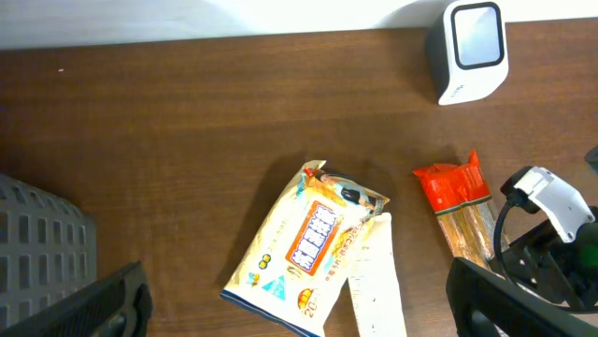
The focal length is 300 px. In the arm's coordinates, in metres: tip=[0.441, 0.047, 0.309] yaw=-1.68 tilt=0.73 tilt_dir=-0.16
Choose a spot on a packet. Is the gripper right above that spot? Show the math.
Packet: pixel (290, 276)
Where the gripper would land: (288, 259)
Offset right in the image ≈ 0.002 m
Offset up in the image ≈ -0.020 m
Image right, in the arm's axes = (cos(yaw), sin(yaw)) = (cos(-1.68), sin(-1.68)) = (-0.109, -0.994)
Image up, in the arm's axes = (-sin(yaw), cos(yaw)) = (0.994, -0.109)
Move = offset right * image right + offset up * image up = 0.002 * (-0.109, -0.994) + (-0.020) * (0.994, -0.109) = (-0.020, 0.000) m
New position = tip + move = (0.441, 0.047) + (-0.020, 0.000) = (0.421, 0.047) m
Distance to move = sqrt((-0.020)^2 + 0.000^2) = 0.02000 m
Lined up (within 0.02 m)? 0.02000 >= 0.02, so no
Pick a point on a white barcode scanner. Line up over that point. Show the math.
White barcode scanner: pixel (465, 41)
Where the gripper would land: (288, 259)
Offset right in the image ≈ 0.232 m
Offset up in the image ≈ 0.283 m
Image right, in the arm's axes = (cos(yaw), sin(yaw)) = (cos(-1.68), sin(-1.68)) = (-0.109, -0.994)
Image up, in the arm's axes = (-sin(yaw), cos(yaw)) = (0.994, -0.109)
Move = offset right * image right + offset up * image up = 0.232 * (-0.109, -0.994) + 0.283 * (0.994, -0.109) = (0.256, -0.261) m
New position = tip + move = (0.441, 0.047) + (0.256, -0.261) = (0.697, -0.214) m
Distance to move = sqrt(0.256^2 + (-0.261)^2) = 0.366 m
Lined up already (within 0.02 m)? 0.366 >= 0.02, so no
